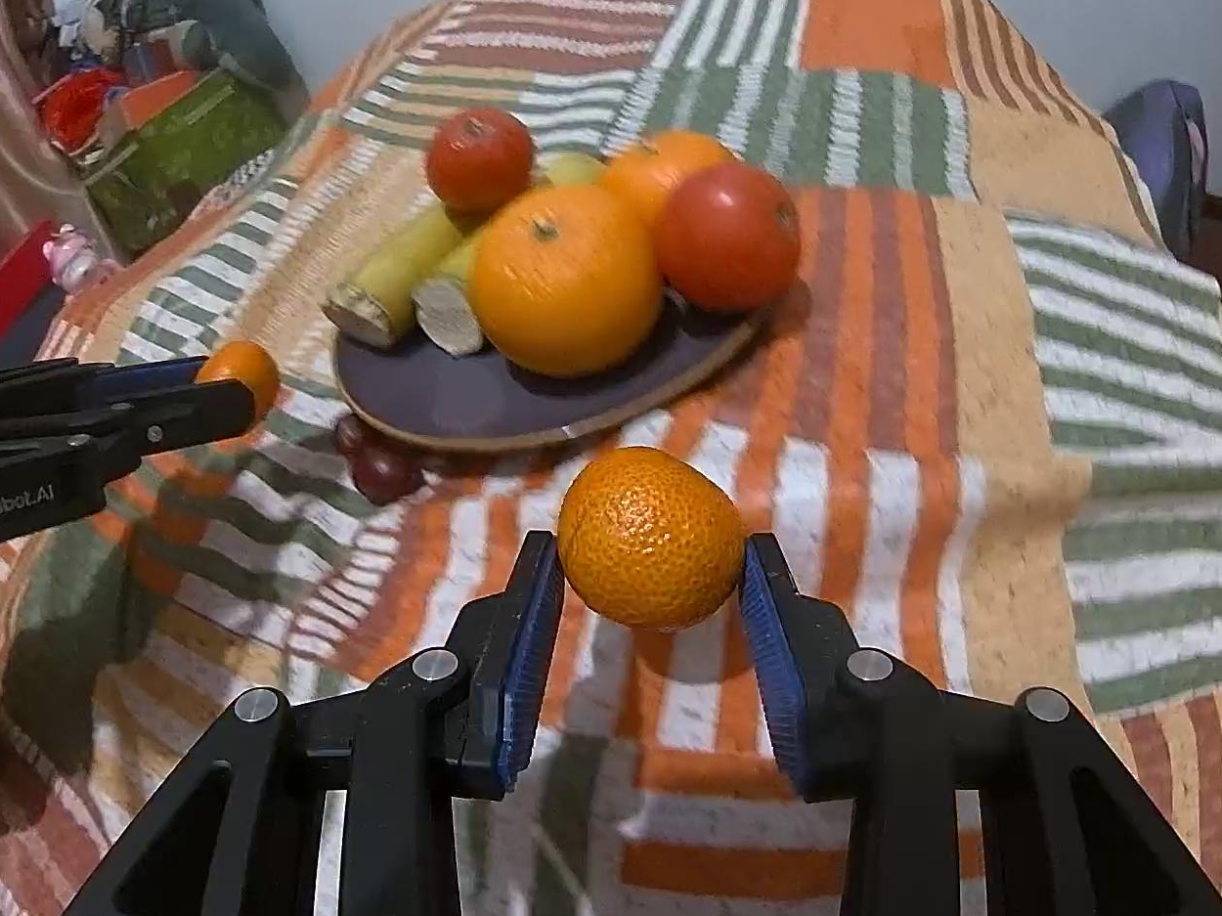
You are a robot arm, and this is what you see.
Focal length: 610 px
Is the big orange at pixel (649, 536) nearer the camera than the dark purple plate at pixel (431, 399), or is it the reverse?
big orange
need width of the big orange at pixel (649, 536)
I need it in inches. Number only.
1.4
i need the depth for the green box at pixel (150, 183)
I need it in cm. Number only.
101.0
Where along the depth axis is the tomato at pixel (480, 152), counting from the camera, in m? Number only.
0.220
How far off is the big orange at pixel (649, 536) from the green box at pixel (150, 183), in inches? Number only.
62.9
